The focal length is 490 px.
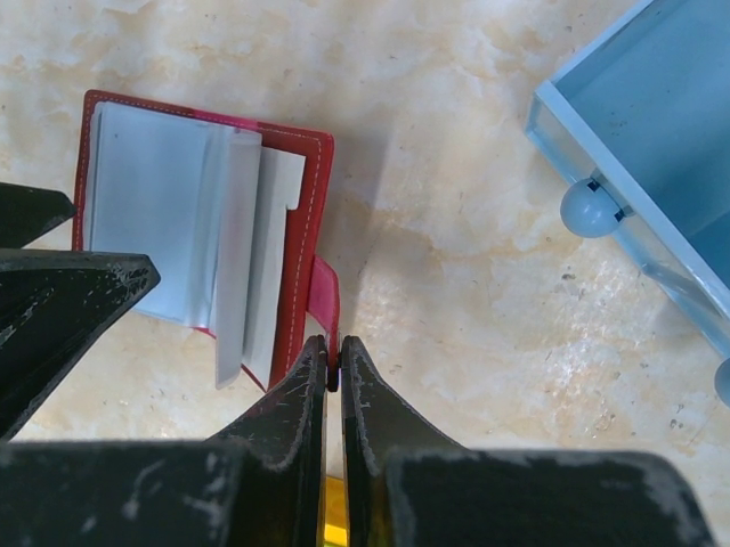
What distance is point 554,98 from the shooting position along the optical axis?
0.121 m

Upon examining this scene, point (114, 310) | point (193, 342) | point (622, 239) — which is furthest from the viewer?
point (193, 342)

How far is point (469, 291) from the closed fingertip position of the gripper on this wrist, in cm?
8.2

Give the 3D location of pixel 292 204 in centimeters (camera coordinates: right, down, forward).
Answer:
(-2.5, -2.4, 17.0)

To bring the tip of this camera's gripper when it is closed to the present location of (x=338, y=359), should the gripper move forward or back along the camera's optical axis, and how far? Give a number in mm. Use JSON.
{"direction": "back", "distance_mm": 26}

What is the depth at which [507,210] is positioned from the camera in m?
0.201

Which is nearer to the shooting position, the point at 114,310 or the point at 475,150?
the point at 114,310

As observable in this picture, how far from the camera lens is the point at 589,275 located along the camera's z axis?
198 millimetres

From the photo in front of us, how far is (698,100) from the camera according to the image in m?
0.176

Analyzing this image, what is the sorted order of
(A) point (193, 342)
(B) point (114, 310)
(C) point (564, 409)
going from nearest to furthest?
1. (B) point (114, 310)
2. (C) point (564, 409)
3. (A) point (193, 342)

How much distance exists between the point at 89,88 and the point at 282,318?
0.160 metres

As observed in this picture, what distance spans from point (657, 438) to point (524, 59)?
0.529ft

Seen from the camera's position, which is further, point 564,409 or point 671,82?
point 564,409

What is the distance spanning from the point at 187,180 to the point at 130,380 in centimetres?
12.0

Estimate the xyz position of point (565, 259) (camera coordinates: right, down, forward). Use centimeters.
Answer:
(8.0, -0.6, 19.9)

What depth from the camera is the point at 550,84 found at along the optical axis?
0.395 feet

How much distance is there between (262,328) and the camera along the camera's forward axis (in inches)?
7.35

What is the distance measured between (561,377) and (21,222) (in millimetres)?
242

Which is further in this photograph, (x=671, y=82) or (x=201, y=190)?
(x=201, y=190)

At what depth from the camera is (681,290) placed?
153 mm

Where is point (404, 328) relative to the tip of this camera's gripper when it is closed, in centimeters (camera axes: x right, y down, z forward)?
(2.6, 0.3, 7.2)

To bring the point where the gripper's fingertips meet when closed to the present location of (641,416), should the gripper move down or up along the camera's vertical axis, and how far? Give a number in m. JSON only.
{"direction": "down", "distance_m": 0.037}

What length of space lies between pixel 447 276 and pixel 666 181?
8.8cm

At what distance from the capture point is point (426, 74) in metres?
0.199

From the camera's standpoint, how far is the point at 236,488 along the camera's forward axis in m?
0.032

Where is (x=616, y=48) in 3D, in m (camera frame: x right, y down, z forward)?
(0.074, -0.066, 0.147)

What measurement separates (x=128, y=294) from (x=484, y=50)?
161mm
